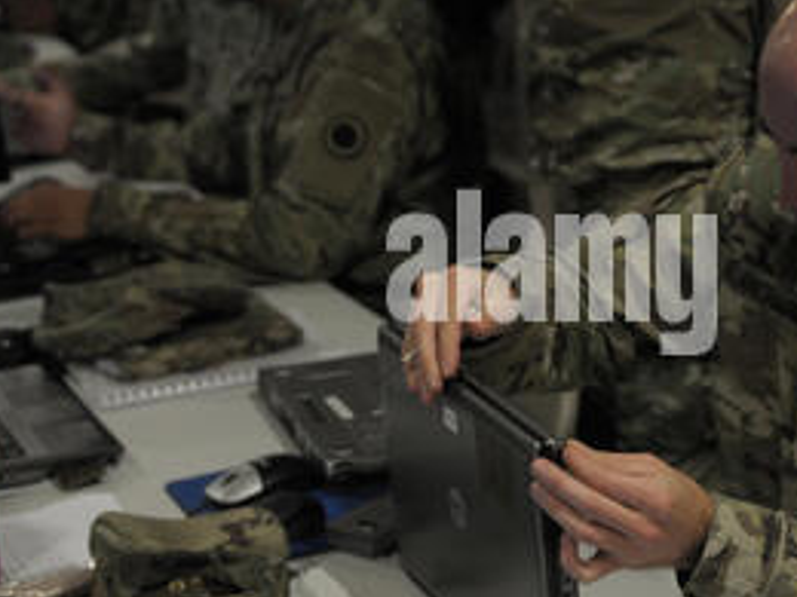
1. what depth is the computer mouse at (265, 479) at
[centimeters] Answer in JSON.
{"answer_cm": 219.2}
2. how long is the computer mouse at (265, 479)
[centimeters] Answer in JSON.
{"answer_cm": 10.8}
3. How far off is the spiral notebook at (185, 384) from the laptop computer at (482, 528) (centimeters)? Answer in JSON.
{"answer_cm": 63.3}
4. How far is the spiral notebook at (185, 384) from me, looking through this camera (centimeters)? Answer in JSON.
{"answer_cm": 246.9}
